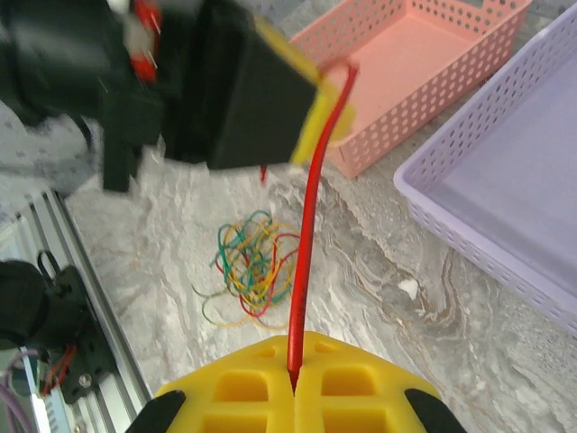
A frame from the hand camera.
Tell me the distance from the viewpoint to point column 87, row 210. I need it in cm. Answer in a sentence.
The range from the camera to point column 87, row 210 is 59.4 centimeters.
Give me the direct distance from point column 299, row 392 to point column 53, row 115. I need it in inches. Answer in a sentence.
Point column 53, row 115 lies at a distance from point column 299, row 392 of about 5.2 inches.
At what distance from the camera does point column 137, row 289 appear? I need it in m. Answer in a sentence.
From where the picture was taken, point column 137, row 289 is about 0.480 meters away.
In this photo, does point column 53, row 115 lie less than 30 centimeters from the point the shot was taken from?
yes
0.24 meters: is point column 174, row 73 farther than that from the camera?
no
